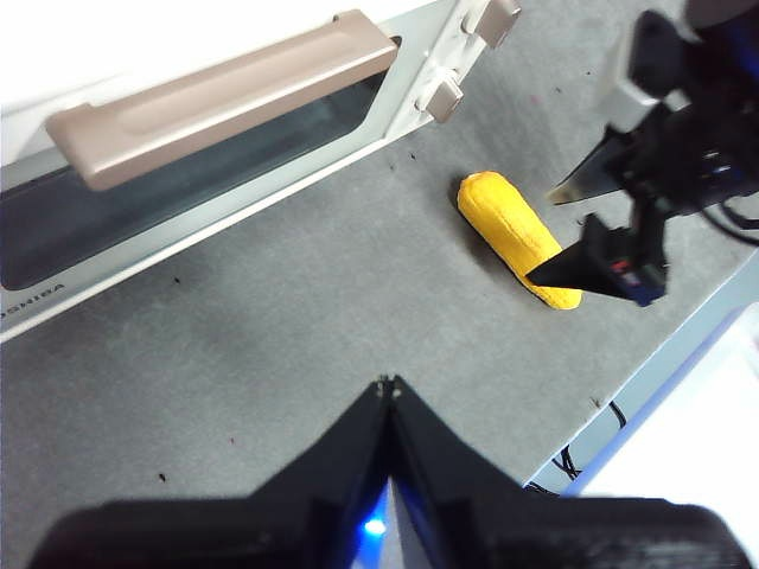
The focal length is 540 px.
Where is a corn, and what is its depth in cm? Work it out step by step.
Position in the image: (516, 237)
Opposite edges: (466, 175), (578, 306)
Apparent size = √((578 - 466)² + (306 - 175)²) = 172 px
Actual size ≈ 13.9 cm
Depth = focal length · actual size / apparent size = 540 · 13.9 / 172 = 43.6 cm
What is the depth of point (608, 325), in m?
0.462
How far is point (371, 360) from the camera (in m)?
0.382
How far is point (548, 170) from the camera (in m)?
0.504
